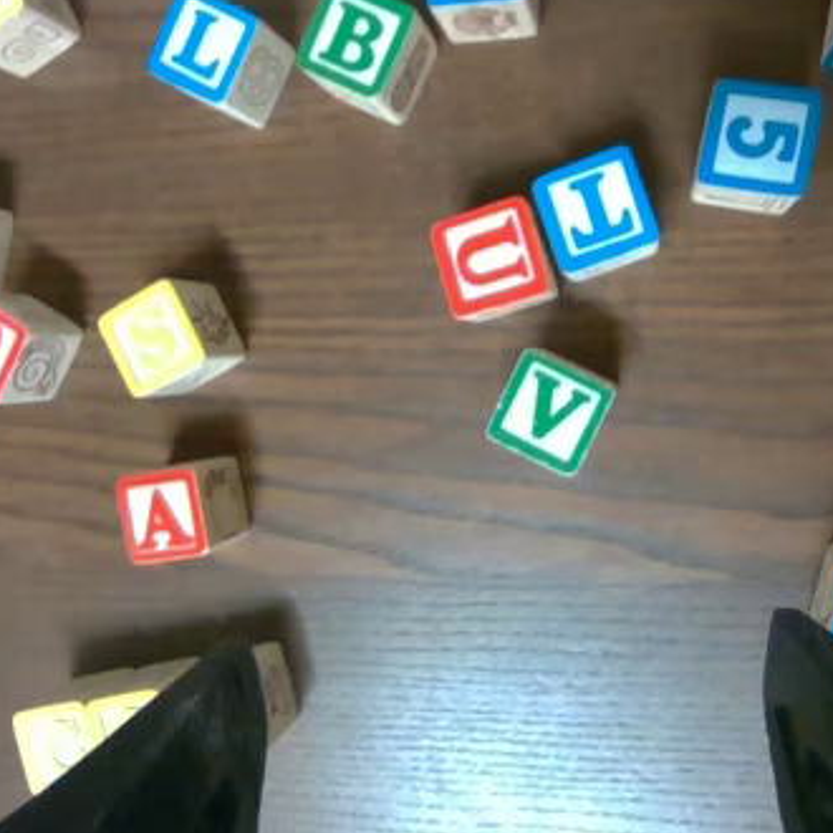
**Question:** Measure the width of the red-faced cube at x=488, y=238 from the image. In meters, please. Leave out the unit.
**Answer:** 0.031

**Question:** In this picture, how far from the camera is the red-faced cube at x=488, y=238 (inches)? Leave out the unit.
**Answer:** 9.6

